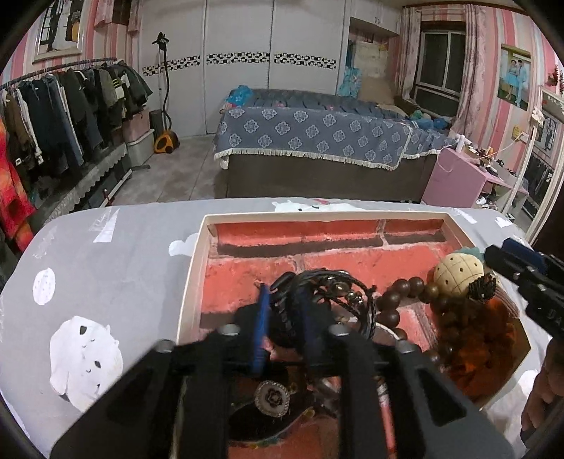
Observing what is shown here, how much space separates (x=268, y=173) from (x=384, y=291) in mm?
1209

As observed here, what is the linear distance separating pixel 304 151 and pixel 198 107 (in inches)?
89.42

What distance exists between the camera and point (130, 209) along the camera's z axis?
0.867 ft

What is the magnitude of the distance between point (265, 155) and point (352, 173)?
0.599 meters

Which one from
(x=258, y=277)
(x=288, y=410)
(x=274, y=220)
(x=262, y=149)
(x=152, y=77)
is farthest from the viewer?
(x=152, y=77)

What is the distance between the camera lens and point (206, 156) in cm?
227.5

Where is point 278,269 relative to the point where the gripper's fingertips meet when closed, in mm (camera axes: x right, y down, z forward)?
(-3, 2, 77)

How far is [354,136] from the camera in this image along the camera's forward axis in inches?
48.05

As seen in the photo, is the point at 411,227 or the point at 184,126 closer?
the point at 411,227

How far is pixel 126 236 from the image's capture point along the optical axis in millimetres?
223

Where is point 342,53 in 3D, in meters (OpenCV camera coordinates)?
(0.881, -2.592, 2.275)

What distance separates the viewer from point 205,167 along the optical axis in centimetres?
207.1

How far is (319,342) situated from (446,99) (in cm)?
322.9

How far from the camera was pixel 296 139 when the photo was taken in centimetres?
119.1

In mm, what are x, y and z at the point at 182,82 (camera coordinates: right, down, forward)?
(-1400, -2078, 2266)

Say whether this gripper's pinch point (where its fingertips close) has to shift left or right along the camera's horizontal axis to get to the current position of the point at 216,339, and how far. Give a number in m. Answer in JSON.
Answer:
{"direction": "left", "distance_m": 0.024}

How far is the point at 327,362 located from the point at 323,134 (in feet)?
4.298

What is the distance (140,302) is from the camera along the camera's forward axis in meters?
0.163

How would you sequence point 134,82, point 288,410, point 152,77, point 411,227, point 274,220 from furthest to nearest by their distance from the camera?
point 152,77
point 134,82
point 411,227
point 274,220
point 288,410

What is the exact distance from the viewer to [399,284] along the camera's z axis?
180mm

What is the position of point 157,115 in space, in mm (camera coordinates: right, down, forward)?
(-1631, -1516, 2184)

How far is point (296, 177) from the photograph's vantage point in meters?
1.355

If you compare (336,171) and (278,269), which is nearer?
(278,269)

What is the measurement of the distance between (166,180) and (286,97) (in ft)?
5.947

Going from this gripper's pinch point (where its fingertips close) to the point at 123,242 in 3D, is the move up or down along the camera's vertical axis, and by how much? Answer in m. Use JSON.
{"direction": "up", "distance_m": 0.022}

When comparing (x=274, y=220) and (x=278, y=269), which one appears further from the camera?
(x=274, y=220)

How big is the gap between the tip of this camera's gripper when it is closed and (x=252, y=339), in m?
0.058
